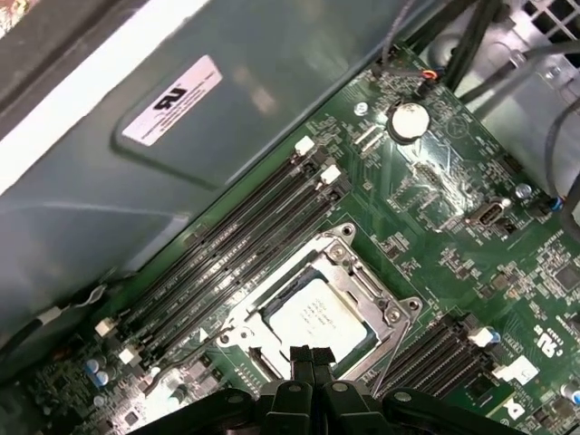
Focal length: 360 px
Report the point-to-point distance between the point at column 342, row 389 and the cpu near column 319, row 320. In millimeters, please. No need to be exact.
84

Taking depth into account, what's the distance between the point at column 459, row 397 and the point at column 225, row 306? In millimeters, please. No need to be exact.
136

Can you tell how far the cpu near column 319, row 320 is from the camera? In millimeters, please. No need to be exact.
195

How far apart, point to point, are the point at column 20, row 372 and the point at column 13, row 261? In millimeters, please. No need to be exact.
136

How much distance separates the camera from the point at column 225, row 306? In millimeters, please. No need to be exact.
207

